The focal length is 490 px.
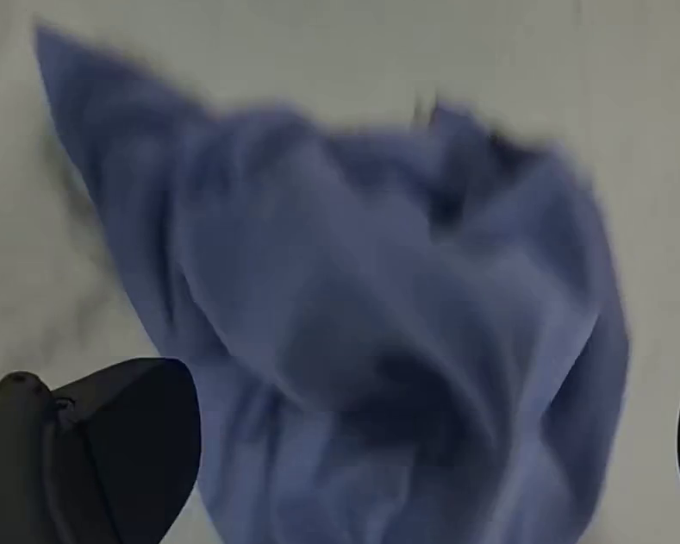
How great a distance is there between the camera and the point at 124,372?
8.9cm

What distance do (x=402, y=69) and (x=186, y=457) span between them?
10.33 inches

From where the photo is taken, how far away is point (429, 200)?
0.26 metres

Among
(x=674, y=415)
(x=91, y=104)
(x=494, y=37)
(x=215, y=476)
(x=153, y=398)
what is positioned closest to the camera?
(x=153, y=398)

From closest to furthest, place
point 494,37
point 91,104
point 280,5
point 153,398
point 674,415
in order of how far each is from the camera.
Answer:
point 153,398 < point 91,104 < point 674,415 < point 280,5 < point 494,37

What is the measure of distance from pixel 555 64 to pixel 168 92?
0.913ft

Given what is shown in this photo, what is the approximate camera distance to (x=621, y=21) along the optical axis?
0.37 metres

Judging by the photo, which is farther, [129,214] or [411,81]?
[411,81]

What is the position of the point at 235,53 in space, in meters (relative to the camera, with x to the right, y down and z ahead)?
(-0.066, -0.124, 0.267)

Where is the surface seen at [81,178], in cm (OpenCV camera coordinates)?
(-13.2, -3.8, 22.7)

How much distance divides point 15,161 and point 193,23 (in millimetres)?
134

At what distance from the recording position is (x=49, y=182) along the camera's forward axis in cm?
22.3

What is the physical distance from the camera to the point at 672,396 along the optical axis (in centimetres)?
25.4

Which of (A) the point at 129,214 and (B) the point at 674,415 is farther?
(B) the point at 674,415

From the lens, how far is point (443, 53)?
0.30 metres

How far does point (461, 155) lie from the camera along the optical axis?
0.892ft

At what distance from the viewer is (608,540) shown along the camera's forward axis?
22.0cm

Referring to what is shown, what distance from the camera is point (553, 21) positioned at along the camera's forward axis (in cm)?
34.0

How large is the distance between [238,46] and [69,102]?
10.5cm

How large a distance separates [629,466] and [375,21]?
32.1 cm

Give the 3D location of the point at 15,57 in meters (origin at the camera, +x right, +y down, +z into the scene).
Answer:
(-0.199, -0.108, 0.236)

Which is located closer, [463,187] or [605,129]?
[463,187]

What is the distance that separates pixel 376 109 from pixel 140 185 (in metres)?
0.14
